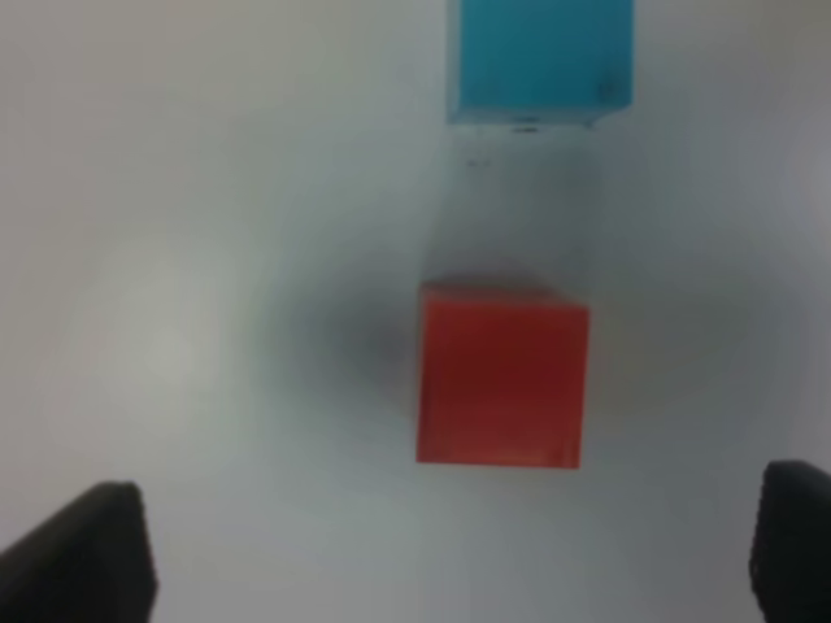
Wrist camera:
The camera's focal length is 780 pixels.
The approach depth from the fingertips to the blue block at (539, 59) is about 8.0 centimeters.
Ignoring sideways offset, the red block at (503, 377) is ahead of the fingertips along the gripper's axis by 6.0 centimeters.
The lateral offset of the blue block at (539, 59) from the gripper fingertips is 2.3 centimeters right.
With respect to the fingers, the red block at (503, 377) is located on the right.
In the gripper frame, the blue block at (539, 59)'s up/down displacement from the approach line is 6.0 centimeters up.
